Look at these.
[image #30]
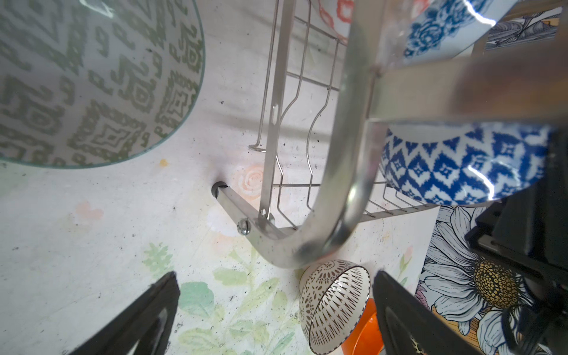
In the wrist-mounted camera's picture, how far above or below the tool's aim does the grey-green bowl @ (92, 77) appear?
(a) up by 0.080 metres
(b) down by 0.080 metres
(a) up by 0.080 metres
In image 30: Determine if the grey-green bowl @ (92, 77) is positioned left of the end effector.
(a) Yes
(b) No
(a) Yes
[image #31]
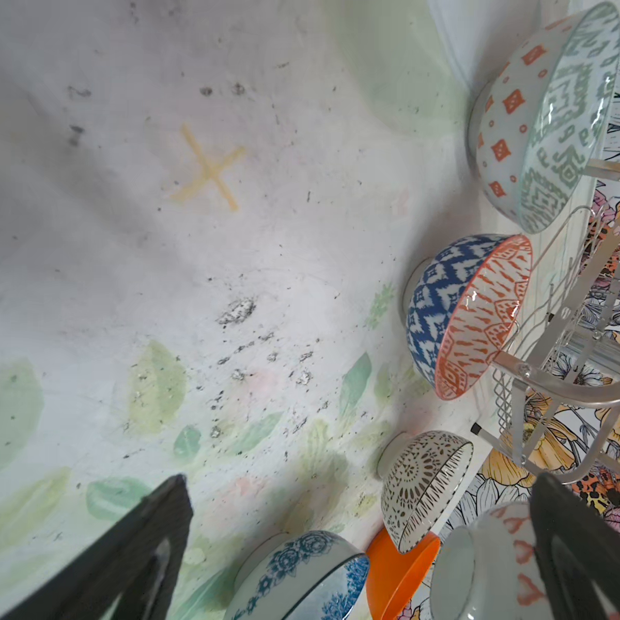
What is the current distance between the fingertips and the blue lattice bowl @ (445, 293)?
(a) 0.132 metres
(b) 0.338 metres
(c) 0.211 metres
(a) 0.132 metres
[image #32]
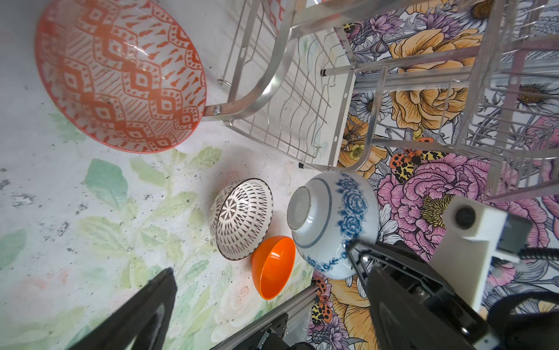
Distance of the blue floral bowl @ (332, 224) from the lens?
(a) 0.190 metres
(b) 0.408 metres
(a) 0.190 metres
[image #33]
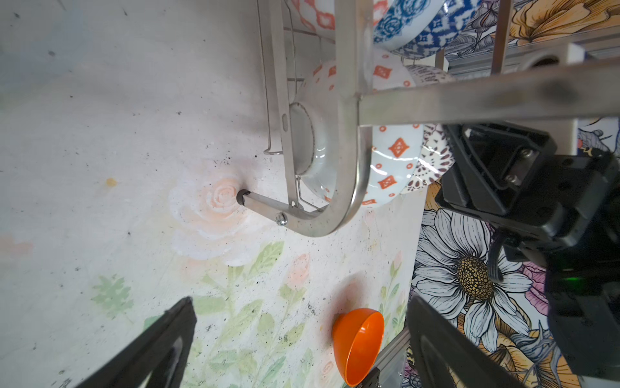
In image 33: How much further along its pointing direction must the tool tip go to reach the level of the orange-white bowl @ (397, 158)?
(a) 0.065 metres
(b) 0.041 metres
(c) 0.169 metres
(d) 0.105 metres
(a) 0.065 metres
